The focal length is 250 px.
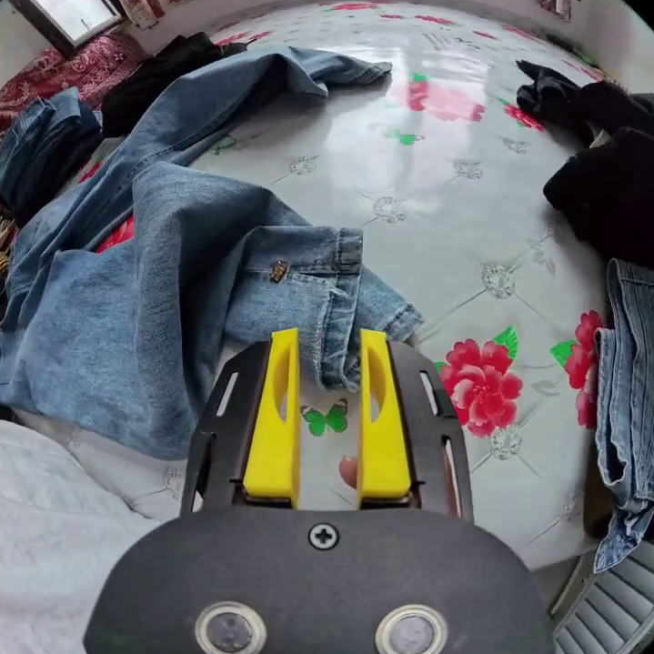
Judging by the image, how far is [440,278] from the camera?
188mm

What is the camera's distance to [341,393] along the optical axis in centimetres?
17.9

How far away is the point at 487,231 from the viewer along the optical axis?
0.634 feet

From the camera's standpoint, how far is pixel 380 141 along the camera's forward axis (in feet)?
0.775

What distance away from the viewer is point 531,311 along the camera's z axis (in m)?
0.171

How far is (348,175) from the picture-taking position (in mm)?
227

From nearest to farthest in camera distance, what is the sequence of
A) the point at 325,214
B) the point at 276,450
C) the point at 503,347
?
the point at 276,450
the point at 503,347
the point at 325,214

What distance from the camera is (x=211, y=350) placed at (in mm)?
186

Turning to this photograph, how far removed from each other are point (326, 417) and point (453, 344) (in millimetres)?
106

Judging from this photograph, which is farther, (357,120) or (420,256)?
(357,120)

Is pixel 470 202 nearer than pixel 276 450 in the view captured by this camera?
No

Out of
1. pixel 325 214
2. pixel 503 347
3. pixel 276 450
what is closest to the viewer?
pixel 276 450

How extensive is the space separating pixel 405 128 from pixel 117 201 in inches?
15.29

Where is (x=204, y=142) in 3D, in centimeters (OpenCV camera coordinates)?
(-16.7, -26.0, 27.7)

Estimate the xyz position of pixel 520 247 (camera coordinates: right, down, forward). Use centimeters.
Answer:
(17.4, -7.2, 18.6)

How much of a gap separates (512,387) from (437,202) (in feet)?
0.553

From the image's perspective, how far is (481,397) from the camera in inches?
6.36

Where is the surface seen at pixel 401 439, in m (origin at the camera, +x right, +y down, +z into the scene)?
(0.022, 0.033, 0.068)

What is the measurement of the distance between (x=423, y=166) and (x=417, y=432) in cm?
25.6

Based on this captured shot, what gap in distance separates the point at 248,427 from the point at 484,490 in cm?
18.0

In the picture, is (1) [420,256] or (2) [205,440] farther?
(1) [420,256]

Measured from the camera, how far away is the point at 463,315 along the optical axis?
0.178m

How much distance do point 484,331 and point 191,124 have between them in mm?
436
